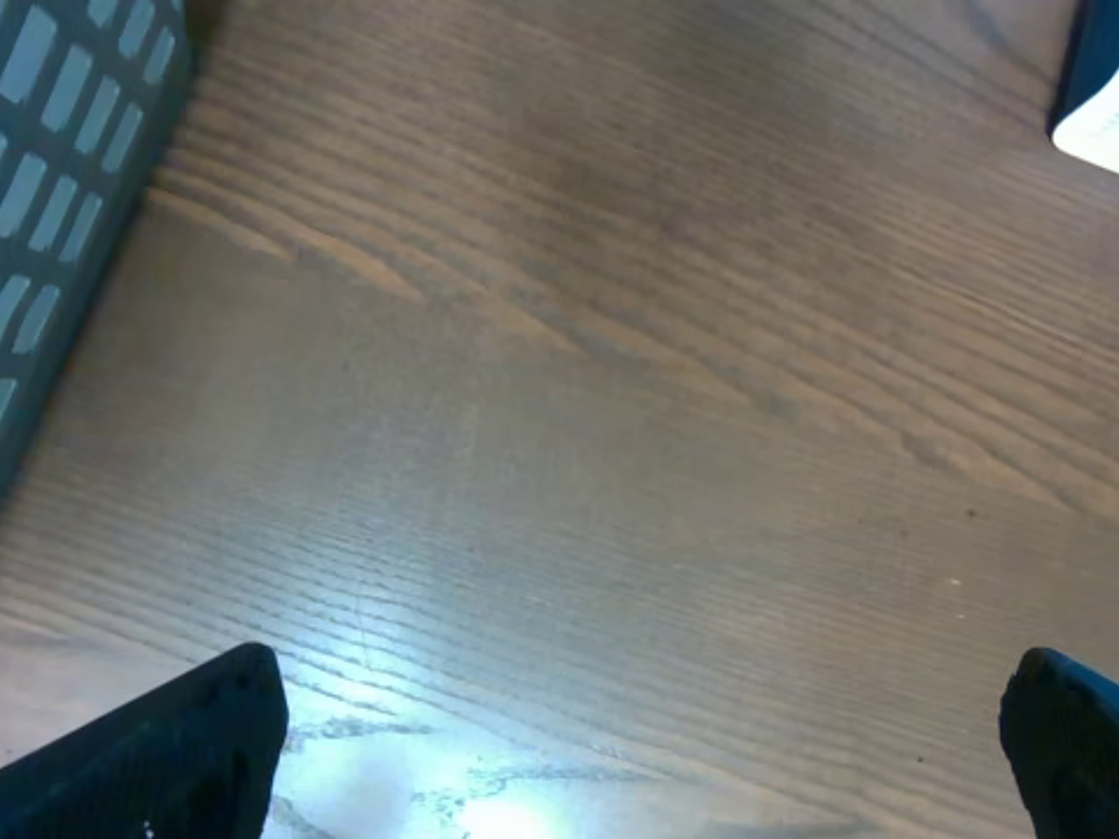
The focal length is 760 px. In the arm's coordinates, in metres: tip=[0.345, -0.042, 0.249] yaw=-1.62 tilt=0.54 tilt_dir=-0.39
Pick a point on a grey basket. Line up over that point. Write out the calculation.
Grey basket: at (36, 82)
Going straight down, the gripper lands at: (526, 519)
Gap right in the image ~ -0.150 m
Gap up in the image ~ 0.135 m
Image right, in the arm's axes = (cos(yaw), sin(yaw)) = (cos(-1.62), sin(-1.62)) = (-0.049, -0.999)
Image up, in the arm's axes = (-sin(yaw), cos(yaw)) = (0.999, -0.049)
Move = gap right * image right + gap up * image up = -0.150 * (-0.049, -0.999) + 0.135 * (0.999, -0.049) = (0.142, 0.143) m
Goal = tip + move = (0.345, -0.042) + (0.142, 0.143) = (0.487, 0.101) m
Length of the move = sqrt(0.142**2 + 0.143**2) = 0.202 m
Lined up before moving (within 0.02 m)? 0.202 >= 0.02, so no
